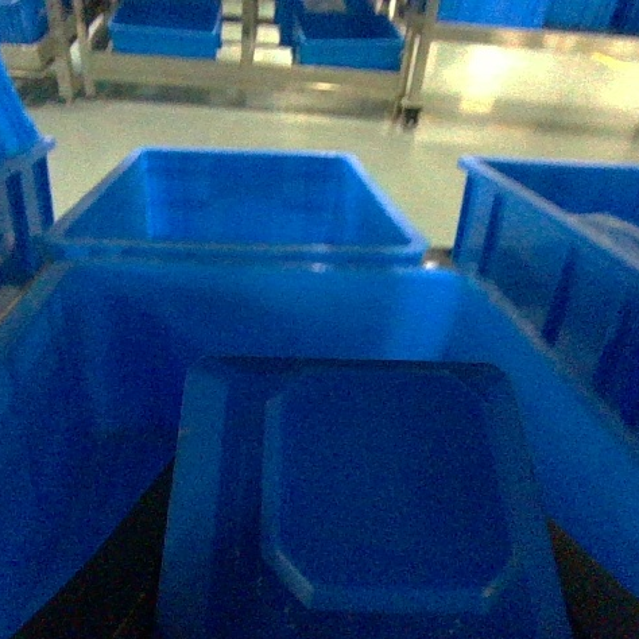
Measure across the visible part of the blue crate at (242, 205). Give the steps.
Real size ≈ 31.4 cm
Endpoints: (80, 203), (394, 208)
Size in the image = √((394 − 80)² + (208 − 203)²) = 314 px
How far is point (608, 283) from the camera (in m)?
0.48
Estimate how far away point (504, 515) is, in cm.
6.5
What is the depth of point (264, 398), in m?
0.07
